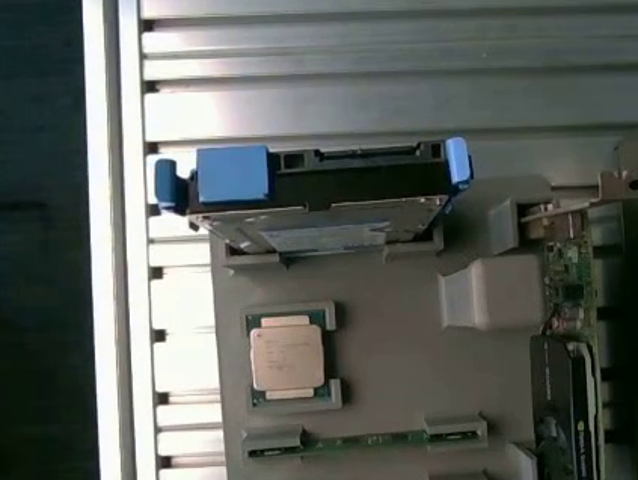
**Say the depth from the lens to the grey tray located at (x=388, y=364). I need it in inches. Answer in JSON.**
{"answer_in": 14.3}

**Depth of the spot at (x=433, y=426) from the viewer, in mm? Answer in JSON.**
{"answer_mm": 342}

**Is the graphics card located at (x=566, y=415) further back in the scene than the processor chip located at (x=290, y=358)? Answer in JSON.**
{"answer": false}

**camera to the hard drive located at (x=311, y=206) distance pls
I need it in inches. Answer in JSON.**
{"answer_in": 9.0}

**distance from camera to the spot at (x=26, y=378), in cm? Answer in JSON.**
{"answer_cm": 124.8}

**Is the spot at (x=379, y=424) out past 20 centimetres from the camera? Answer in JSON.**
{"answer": true}

